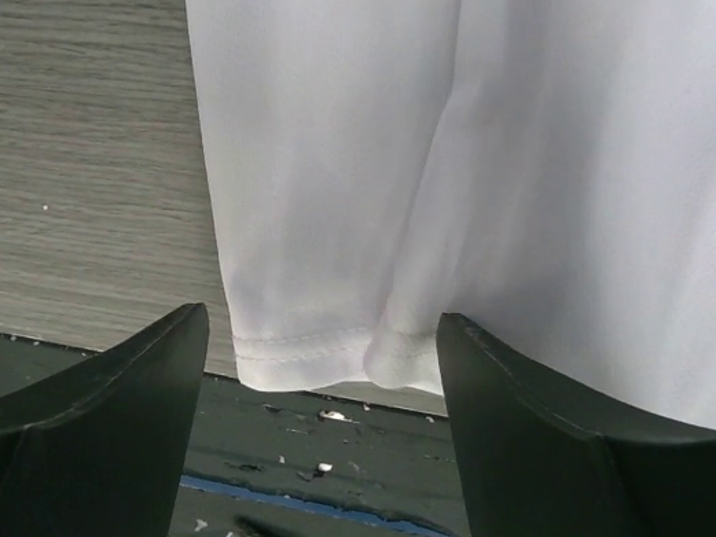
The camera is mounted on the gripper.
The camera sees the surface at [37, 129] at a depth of 15.2 cm.
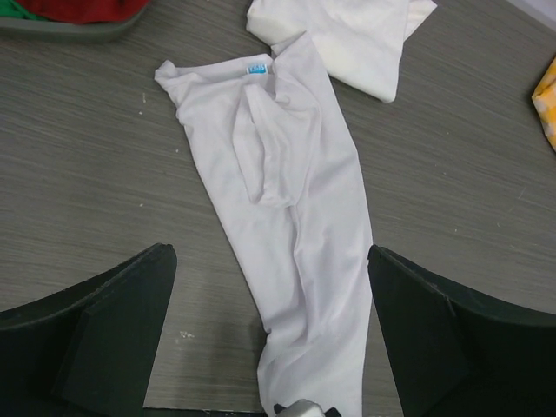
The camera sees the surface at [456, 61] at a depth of 53.9 cm.
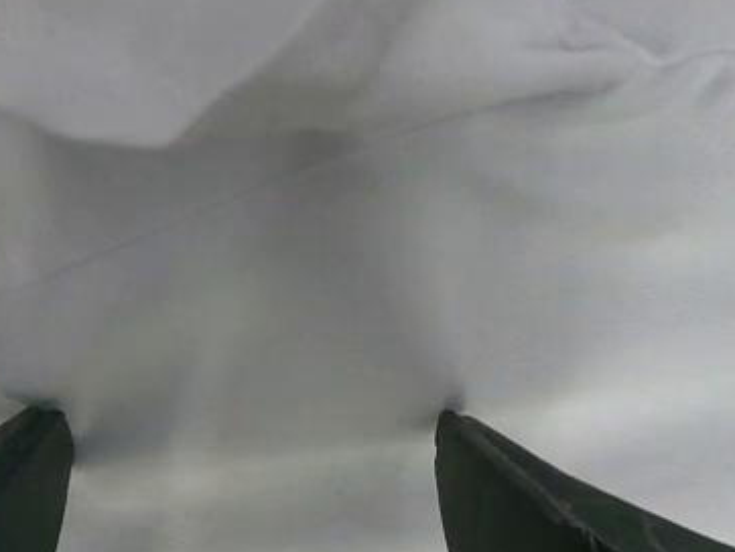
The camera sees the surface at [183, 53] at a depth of 12.7 cm.
